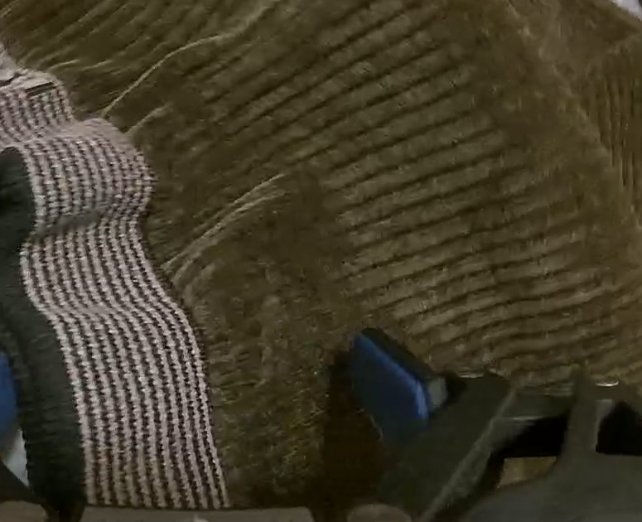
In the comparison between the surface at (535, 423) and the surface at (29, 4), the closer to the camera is the surface at (535, 423).
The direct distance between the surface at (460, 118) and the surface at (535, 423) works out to 10.4cm.
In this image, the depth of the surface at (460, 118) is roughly 17.4cm.
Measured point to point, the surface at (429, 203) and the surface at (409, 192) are 0.7cm apart.
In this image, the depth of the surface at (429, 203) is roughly 17.7cm.
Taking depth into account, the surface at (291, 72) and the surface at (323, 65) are 1.0cm apart.
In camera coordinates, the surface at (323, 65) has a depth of 17.6cm.
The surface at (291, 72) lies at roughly 17.6cm from the camera.
